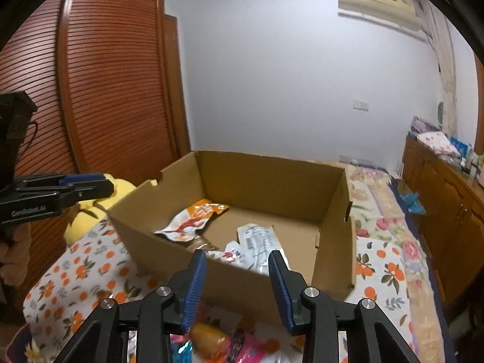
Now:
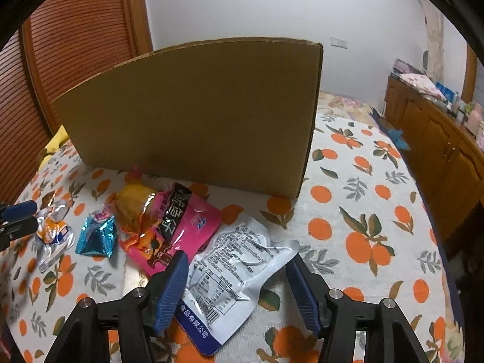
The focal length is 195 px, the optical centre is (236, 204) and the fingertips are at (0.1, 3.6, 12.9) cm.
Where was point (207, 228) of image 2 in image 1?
[256, 357]
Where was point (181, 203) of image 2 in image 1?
[239, 341]
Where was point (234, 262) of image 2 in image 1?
out of view
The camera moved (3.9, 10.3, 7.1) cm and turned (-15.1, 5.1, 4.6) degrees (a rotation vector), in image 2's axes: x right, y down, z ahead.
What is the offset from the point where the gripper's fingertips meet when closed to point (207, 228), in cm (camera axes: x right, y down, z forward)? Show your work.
Match in image 1: (256, 357)
Lens distortion: too large to triangulate
Depth ≈ 14.2 cm
Right of the camera = (x − centre x) × depth / focal length = (207 − 236) × 14.2 / 195 = -2.1 cm
Down from the camera = (y − centre y) × depth / focal length = (228 − 204) × 14.2 / 195 = 1.7 cm
Offset = (right, down, depth) − fingertips = (-2.1, 1.7, 14.2) − (0.1, 3.6, 12.9) = (-2.2, -1.9, 1.3) cm
Between the fingers? no
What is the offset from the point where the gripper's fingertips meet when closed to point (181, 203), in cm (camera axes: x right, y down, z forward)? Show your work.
Match in image 1: (239, 341)
Lens distortion: too large to triangulate
Depth ≈ 14.6 cm
Right of the camera = (x − centre x) × depth / focal length = (181 − 236) × 14.6 / 195 = -4.1 cm
Down from the camera = (y − centre y) × depth / focal length = (203 − 204) × 14.6 / 195 = -0.1 cm
Offset = (right, down, depth) − fingertips = (-4.1, -0.1, 14.6) − (0.1, 3.6, 12.9) = (-4.2, -3.7, 1.7) cm
Between the fingers? no
